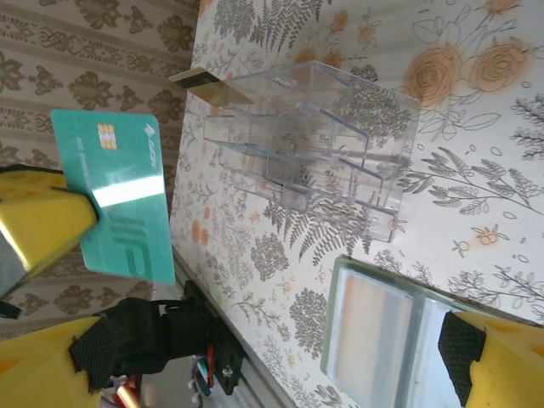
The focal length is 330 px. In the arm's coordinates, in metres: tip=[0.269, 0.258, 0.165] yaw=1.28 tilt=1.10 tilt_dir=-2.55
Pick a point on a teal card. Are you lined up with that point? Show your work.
Teal card: pixel (110, 150)
Where the gripper would land if lowered straight down: (512, 291)
Offset right in the image ≈ -0.075 m
Offset up in the image ≈ 0.067 m
Image right, in the arm's axes = (cos(yaw), sin(yaw)) = (cos(1.28), sin(1.28)) = (0.287, 0.958)
Image up, in the arm's axes = (-sin(yaw), cos(yaw)) = (-0.958, 0.287)
Move = offset right · image right + offset up · image up = -0.075 · (0.287, 0.958) + 0.067 · (-0.958, 0.287) = (-0.086, -0.053) m
Target = tip + move = (0.269, 0.258) + (-0.086, -0.053) = (0.183, 0.205) m
Length of the move = √((-0.086)² + (-0.053)²) = 0.101 m
Lined up (within 0.02 m)? 0.101 ≥ 0.02, so no
